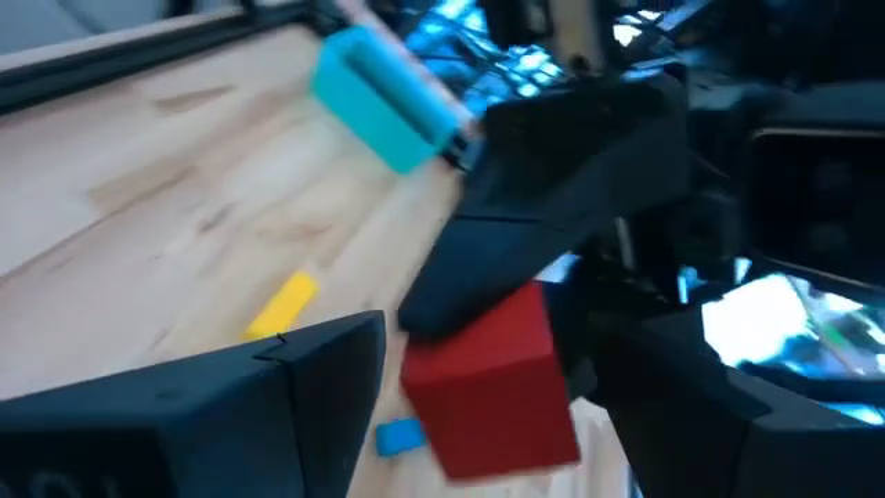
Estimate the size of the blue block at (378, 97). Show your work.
Physical size ≈ 18.5 cm
Edges: (324, 43), (435, 154)
Apparent size = √((435 - 324)² + (154 - 43)²) = 157 px
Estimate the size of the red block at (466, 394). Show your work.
Physical size ≈ 3.0 cm
Edges: (415, 408), (561, 370)
Apparent size = √((561 - 415)² + (408 - 370)²) = 151 px
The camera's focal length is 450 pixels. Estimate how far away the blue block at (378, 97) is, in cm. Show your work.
Distance = focal length · physical size / apparent size = 450 · 18.5 / 157 = 53.0 cm
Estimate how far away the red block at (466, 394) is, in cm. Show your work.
Distance = focal length · physical size / apparent size = 450 · 3.0 / 151 = 8.9 cm
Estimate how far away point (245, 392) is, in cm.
5.7
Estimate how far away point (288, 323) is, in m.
0.369
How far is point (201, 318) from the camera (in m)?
0.339
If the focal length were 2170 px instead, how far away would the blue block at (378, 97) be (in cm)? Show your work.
Distance = focal length · physical size / apparent size = 2170 · 18.5 / 157 = 255.7 cm
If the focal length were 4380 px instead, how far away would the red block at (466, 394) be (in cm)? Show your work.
Distance = focal length · physical size / apparent size = 4380 · 3.0 / 151 = 87.0 cm
